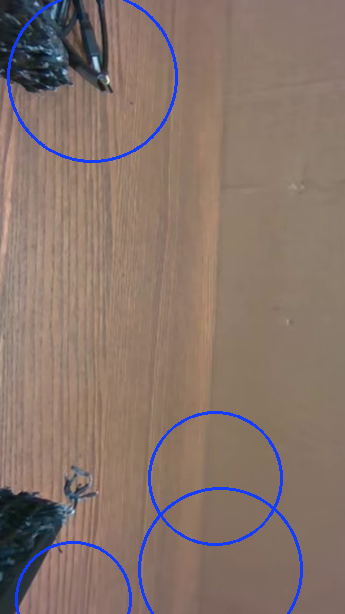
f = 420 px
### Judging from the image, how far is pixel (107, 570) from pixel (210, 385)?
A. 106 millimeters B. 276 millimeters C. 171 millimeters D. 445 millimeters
B

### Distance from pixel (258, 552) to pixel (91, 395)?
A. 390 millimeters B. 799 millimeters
A

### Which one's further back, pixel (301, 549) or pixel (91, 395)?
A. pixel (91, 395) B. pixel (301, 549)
B

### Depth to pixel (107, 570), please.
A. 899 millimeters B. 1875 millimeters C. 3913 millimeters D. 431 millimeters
D

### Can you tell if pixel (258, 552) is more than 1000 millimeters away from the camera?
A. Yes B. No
B

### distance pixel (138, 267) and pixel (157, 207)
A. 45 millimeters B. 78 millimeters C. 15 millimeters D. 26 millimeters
B

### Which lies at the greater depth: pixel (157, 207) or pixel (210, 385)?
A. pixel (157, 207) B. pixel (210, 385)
B

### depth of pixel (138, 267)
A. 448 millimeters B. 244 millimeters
A

